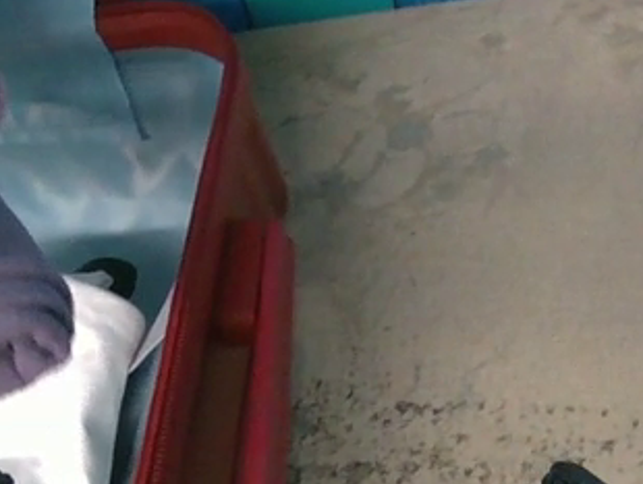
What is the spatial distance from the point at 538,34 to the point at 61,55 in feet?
0.838

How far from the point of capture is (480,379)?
1.162 ft

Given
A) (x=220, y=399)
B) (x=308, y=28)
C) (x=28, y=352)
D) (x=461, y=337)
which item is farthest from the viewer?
(x=308, y=28)

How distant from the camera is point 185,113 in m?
0.386

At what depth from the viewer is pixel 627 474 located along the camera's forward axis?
0.321 meters

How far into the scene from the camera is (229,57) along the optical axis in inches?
12.59

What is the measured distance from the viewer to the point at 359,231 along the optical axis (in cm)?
41.0

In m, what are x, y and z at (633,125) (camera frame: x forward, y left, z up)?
(0.407, -0.152, 0.057)

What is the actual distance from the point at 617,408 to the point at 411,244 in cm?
11.8

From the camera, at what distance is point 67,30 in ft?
1.168

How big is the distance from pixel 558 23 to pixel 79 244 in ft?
0.946

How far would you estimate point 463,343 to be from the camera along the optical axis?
14.36 inches

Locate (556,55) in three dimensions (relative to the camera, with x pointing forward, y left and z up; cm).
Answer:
(44.3, -12.5, 10.0)

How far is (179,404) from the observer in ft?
0.819

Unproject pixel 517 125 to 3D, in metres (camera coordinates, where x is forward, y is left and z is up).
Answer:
(0.423, -0.100, 0.059)

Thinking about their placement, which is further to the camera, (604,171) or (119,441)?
(604,171)

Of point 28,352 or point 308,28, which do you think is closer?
point 28,352

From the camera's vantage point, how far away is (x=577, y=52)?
44.0 cm

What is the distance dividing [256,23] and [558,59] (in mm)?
194

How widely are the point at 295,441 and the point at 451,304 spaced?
0.307 feet

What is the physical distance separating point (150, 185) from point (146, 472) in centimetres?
21.2

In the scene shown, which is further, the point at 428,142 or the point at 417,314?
the point at 428,142

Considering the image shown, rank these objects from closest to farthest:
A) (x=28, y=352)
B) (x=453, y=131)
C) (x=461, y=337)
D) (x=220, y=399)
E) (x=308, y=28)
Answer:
(x=28, y=352)
(x=220, y=399)
(x=461, y=337)
(x=453, y=131)
(x=308, y=28)
